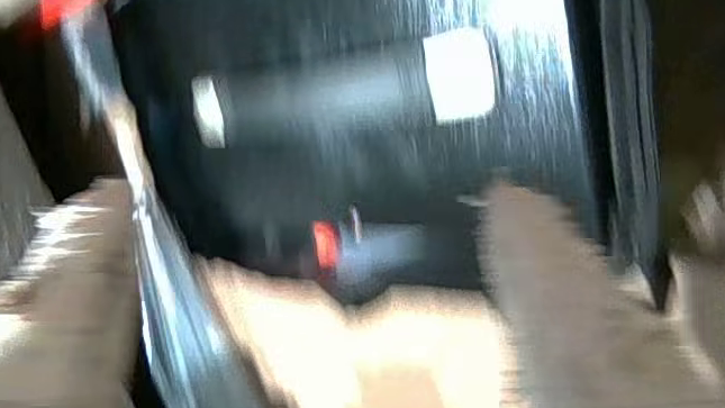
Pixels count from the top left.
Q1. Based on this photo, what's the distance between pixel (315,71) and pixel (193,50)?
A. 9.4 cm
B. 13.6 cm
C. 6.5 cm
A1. A. 9.4 cm

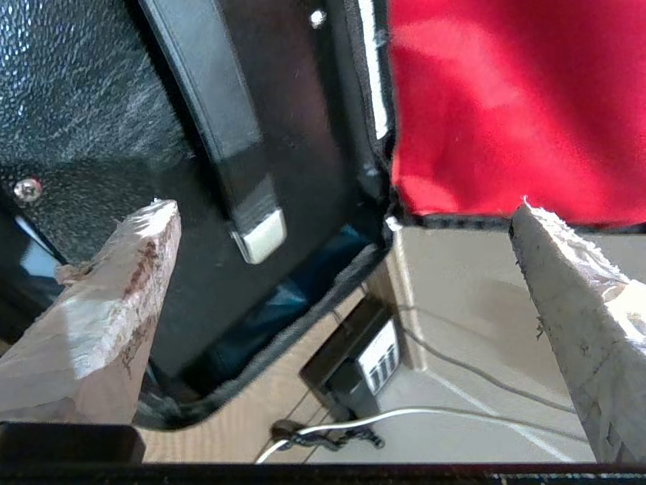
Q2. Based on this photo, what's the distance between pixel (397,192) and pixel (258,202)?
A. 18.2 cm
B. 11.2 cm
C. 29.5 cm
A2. B. 11.2 cm

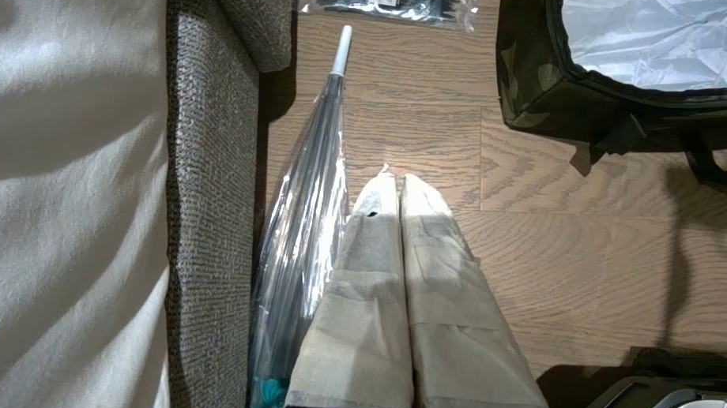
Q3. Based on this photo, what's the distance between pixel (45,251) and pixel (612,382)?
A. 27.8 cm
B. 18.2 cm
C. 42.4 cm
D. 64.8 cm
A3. D. 64.8 cm

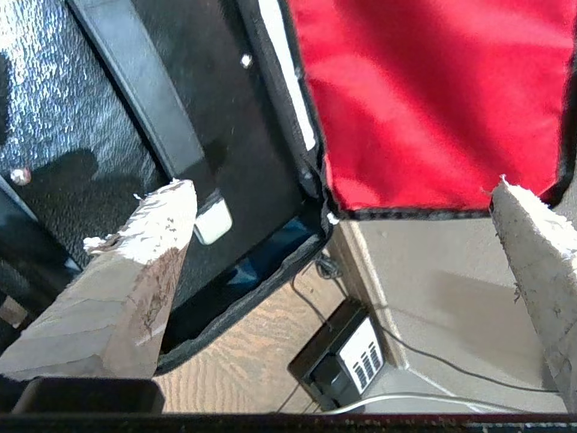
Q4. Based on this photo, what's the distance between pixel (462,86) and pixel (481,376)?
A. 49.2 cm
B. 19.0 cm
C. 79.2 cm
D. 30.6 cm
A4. A. 49.2 cm

